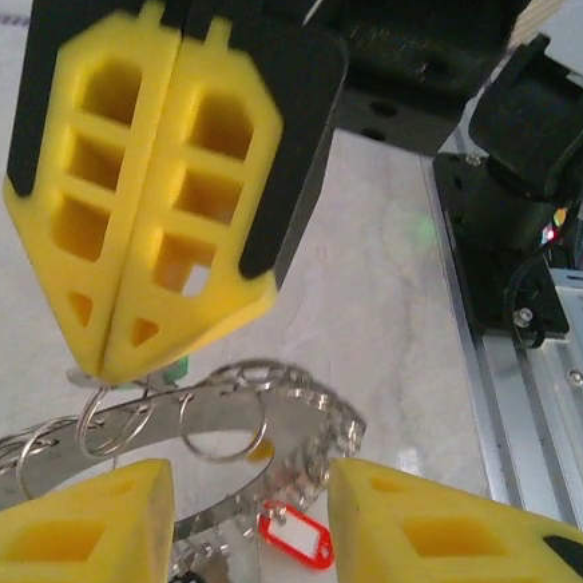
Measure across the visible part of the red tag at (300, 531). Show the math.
Physical size ≈ 2.2 cm
Opposite edges: (286, 553), (310, 516)
Apparent size = √((310 - 286)² + (553 - 516)²) = 44 px
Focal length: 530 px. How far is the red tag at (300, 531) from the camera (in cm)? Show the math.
Distance from the camera = focal length × physical size / apparent size = 530 × 2.2 / 44 = 26.5 cm
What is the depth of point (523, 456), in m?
0.316
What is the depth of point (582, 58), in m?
0.299
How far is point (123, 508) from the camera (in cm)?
7.1
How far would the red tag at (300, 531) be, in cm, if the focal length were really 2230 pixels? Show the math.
Distance from the camera = focal length × physical size / apparent size = 2230 × 2.2 / 44 = 111.5 cm
